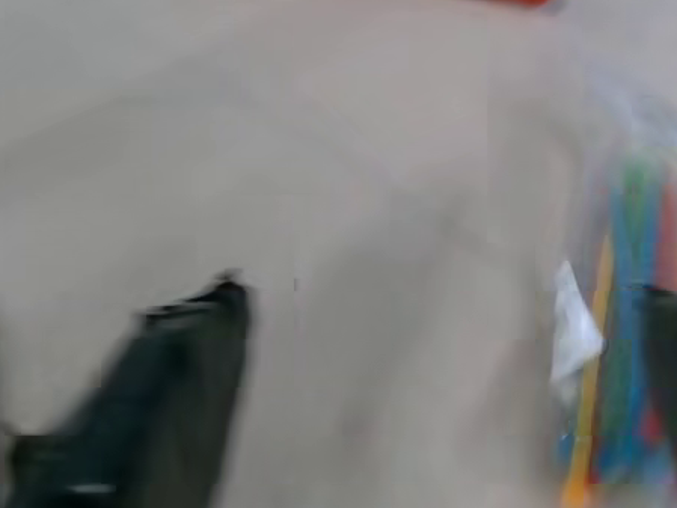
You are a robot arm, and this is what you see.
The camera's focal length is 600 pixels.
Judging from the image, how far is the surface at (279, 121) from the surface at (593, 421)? Just about 14.8 cm.
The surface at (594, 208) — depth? Around 21.6 cm.
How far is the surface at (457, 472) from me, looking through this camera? I'd estimate 14.9 cm.
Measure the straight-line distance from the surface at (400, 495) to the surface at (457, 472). The distance is about 1.7 cm.
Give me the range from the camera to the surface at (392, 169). That's 21.8 cm.
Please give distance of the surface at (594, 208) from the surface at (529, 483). 11.1 cm or so.
